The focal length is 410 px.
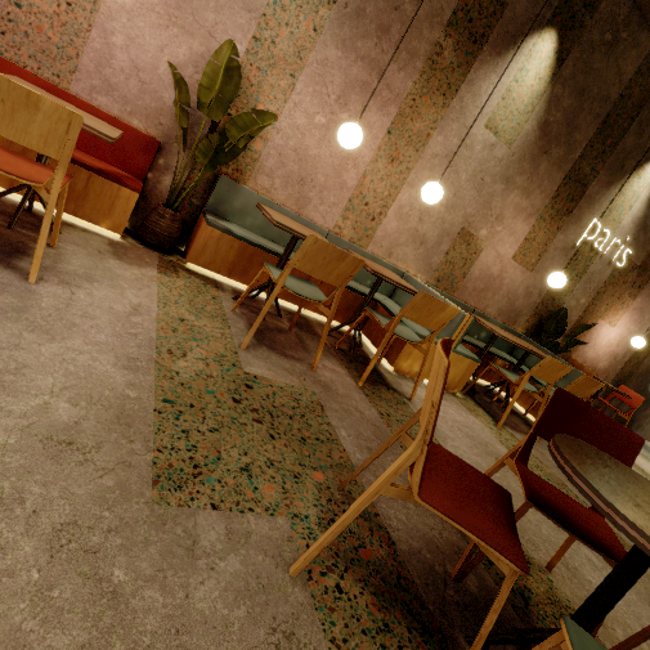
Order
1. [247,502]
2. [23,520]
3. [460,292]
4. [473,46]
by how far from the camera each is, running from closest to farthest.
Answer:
[23,520] < [247,502] < [473,46] < [460,292]

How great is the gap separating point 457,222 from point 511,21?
6.77ft

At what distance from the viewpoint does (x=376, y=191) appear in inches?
170

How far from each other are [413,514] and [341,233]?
3055 millimetres

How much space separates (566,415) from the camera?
2033 mm

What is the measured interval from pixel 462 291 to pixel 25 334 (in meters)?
4.77

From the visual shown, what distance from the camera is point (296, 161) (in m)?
3.90

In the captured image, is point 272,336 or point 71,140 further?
point 272,336

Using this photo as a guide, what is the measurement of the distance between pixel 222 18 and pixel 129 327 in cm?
267

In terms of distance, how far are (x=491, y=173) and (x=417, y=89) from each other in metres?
1.38

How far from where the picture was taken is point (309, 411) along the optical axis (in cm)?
239

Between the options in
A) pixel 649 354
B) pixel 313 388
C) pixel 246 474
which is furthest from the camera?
pixel 649 354

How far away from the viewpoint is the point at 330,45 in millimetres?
3526

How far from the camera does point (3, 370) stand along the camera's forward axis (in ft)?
4.95

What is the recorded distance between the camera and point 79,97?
124 inches

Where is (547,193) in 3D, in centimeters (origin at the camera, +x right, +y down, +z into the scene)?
(285, -169, 510)

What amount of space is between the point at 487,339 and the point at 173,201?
176 inches

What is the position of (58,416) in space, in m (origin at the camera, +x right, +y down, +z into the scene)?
(-0.91, 0.31, 1.45)

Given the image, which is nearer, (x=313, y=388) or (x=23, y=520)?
(x=23, y=520)

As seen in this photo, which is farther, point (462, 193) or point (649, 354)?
point (649, 354)

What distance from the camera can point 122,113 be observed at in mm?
3281

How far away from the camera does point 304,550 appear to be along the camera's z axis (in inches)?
58.8

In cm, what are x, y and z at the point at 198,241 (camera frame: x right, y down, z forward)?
(-106, -71, 346)
